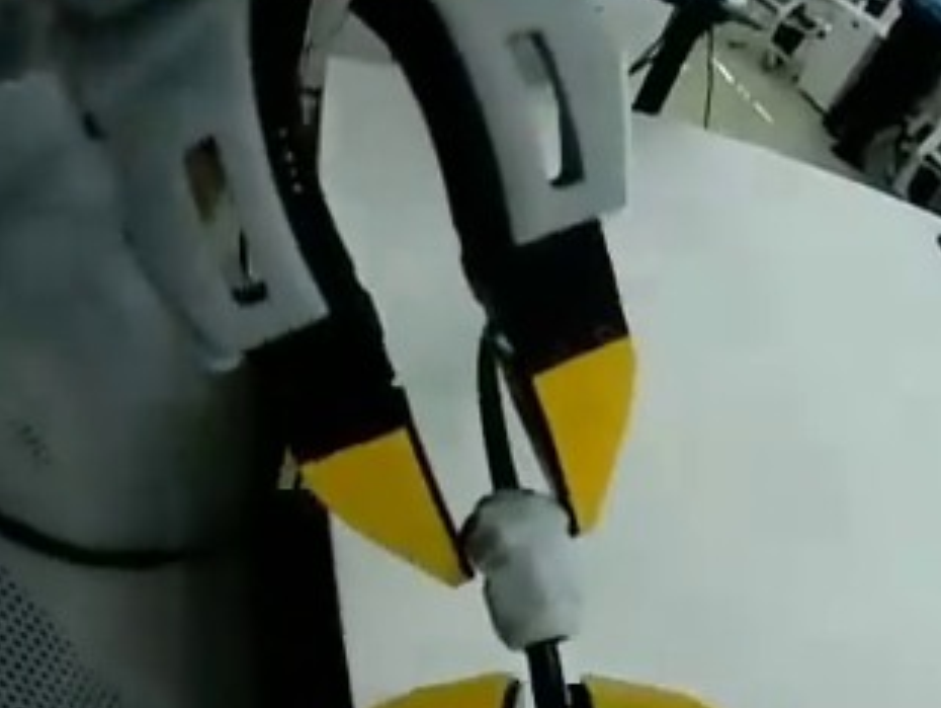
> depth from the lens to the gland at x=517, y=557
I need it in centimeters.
~11.6 centimeters
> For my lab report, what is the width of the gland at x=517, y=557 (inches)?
~0.8 inches
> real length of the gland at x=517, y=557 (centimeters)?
~3.0 centimeters
